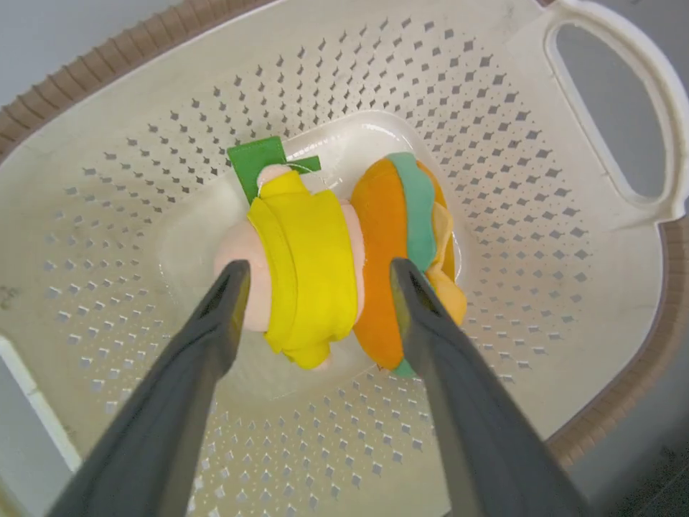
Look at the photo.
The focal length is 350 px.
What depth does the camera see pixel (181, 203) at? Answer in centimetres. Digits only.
25.7
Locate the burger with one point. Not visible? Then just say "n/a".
(385, 237)
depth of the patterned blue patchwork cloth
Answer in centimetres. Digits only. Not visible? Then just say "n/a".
n/a
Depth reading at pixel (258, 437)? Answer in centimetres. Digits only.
23.8
